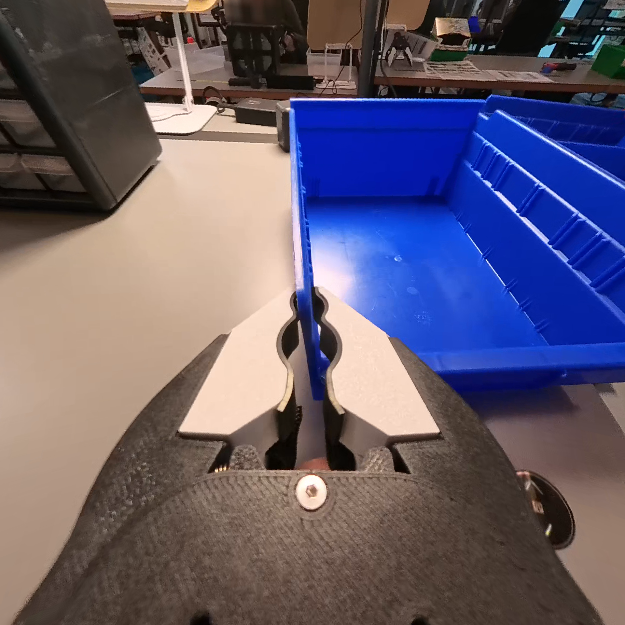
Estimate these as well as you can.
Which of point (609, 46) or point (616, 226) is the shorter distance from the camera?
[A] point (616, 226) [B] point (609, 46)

[A]

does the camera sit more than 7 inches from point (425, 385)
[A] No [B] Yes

[A]

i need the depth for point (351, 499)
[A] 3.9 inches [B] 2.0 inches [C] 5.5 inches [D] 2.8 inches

[B]

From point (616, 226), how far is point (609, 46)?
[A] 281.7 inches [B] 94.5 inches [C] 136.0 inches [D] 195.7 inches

[B]

